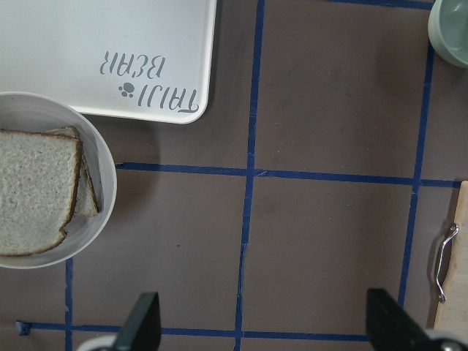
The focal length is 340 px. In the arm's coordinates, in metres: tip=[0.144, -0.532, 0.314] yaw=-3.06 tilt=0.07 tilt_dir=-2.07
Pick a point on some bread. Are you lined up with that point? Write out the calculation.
Bread: pixel (39, 162)
Spot straight below the gripper: (236, 205)
Error right in the image ≈ -0.229 m
Error up in the image ≈ 0.065 m
Image right, in the arm's axes = (cos(yaw), sin(yaw)) = (cos(-3.06), sin(-3.06)) = (-0.997, -0.082)
Image up, in the arm's axes = (-sin(yaw), cos(yaw)) = (0.082, -0.997)
Move = error right × image right + error up × image up = -0.229 × (-0.997, -0.082) + 0.065 × (0.082, -0.997) = (0.234, -0.046) m
New position = tip + move = (0.144, -0.532) + (0.234, -0.046) = (0.378, -0.578) m
Distance to move = √(0.234² + (-0.046)²) = 0.238 m
Lined up (within 0.02 m)? 0.238 ≥ 0.02, so no
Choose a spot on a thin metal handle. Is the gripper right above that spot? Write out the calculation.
Thin metal handle: pixel (454, 228)
Spot straight below the gripper: (236, 205)
Error right in the image ≈ 0.312 m
Error up in the image ≈ -0.041 m
Image right, in the arm's axes = (cos(yaw), sin(yaw)) = (cos(-3.06), sin(-3.06)) = (-0.997, -0.082)
Image up, in the arm's axes = (-sin(yaw), cos(yaw)) = (0.082, -0.997)
Move = error right × image right + error up × image up = 0.312 × (-0.997, -0.082) + (-0.041) × (0.082, -0.997) = (-0.314, 0.015) m
New position = tip + move = (0.144, -0.532) + (-0.314, 0.015) = (-0.170, -0.517) m
Distance to move = √((-0.314)² + 0.015²) = 0.314 m
Lined up (within 0.02 m)? 0.314 ≥ 0.02, so no
